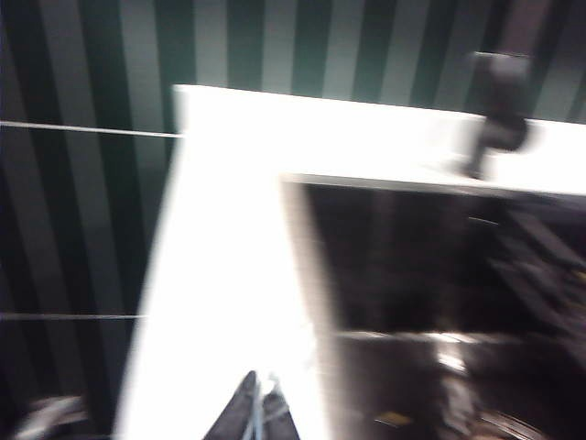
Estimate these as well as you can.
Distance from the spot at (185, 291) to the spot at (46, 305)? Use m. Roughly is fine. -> Around 0.48 metres.
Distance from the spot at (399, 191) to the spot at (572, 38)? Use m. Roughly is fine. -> Around 0.33 metres.
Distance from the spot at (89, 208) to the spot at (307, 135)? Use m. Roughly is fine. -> Around 0.30 metres.
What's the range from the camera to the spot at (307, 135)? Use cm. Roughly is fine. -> Around 53 centimetres.
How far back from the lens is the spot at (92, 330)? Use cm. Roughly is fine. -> Around 65 centimetres.
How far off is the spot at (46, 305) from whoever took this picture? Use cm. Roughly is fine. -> Around 62 centimetres.
